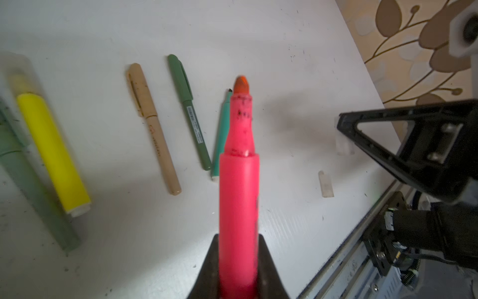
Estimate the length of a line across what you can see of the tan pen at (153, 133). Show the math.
Physical size ≈ 13.5 cm
Opposite edges: (131, 64), (174, 195)
Size in pixels = √((174 − 131)² + (195 − 64)²) = 138 px
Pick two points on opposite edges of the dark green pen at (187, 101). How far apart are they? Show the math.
Physical size ≈ 13.5 cm
Opposite edges: (172, 54), (209, 169)
Size in pixels = √((209 − 172)² + (169 − 54)²) = 121 px
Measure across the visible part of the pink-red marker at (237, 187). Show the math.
Physical size ≈ 1.5 cm
Opposite edges: (219, 187), (258, 187)
Size in pixels = 258 − 219 = 39 px
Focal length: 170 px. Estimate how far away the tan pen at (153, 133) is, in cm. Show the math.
Depth = focal length × physical size / size in pixels = 170 × 13.5 / 138 = 16.6 cm
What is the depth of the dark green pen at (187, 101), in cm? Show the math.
Depth = focal length × physical size / size in pixels = 170 × 13.5 / 121 = 19.0 cm
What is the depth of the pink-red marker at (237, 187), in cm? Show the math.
Depth = focal length × physical size / size in pixels = 170 × 1.5 / 39 = 6.5 cm
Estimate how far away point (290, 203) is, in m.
0.239
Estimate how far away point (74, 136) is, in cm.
14.7
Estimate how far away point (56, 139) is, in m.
0.135
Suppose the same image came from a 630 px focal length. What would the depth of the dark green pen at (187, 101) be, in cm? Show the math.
Depth = focal length × physical size / size in pixels = 630 × 13.5 / 121 = 70.3 cm
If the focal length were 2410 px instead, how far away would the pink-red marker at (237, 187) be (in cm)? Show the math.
Depth = focal length × physical size / size in pixels = 2410 × 1.5 / 39 = 92.7 cm
